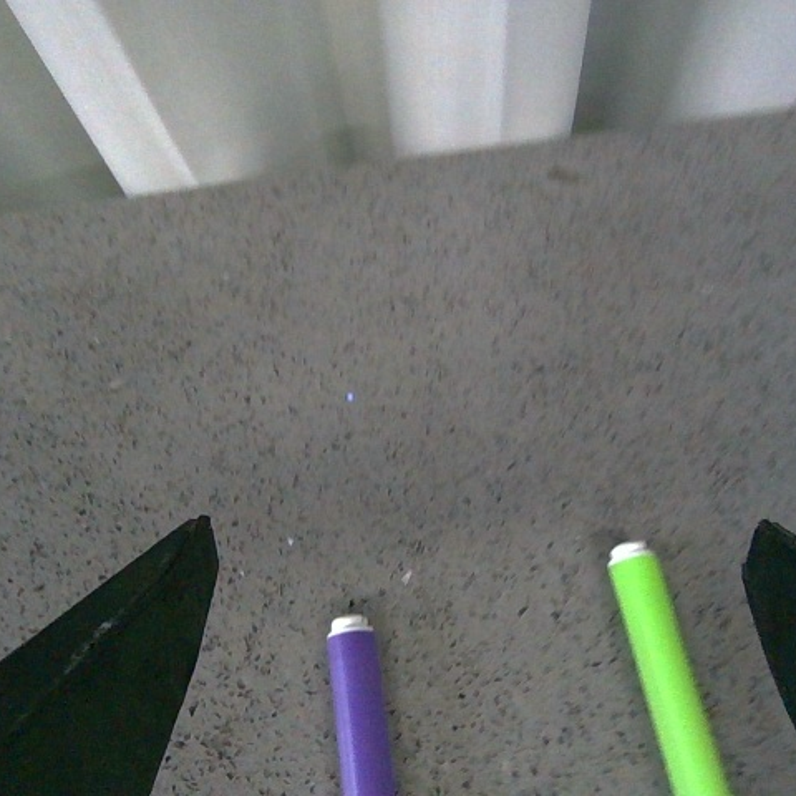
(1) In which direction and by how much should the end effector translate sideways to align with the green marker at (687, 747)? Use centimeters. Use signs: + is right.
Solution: 7.0
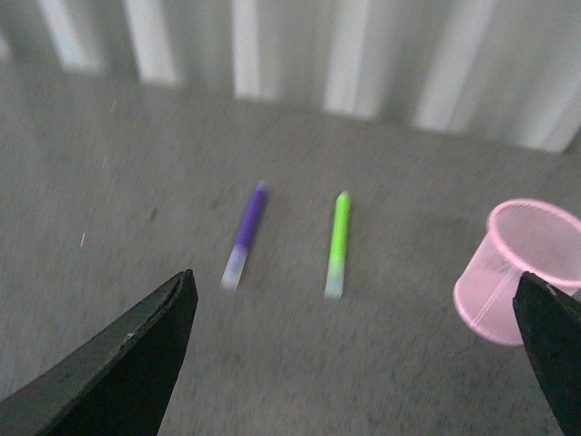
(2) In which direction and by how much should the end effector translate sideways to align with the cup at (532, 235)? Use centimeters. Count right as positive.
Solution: 18.7
